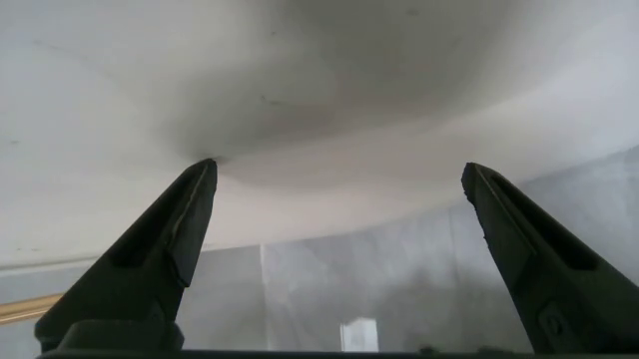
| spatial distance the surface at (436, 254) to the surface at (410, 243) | 0.056 m |
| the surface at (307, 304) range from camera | 0.883 m |
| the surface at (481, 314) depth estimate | 0.620 m |
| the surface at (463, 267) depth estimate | 0.635 m |
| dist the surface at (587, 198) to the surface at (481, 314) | 0.279 m |
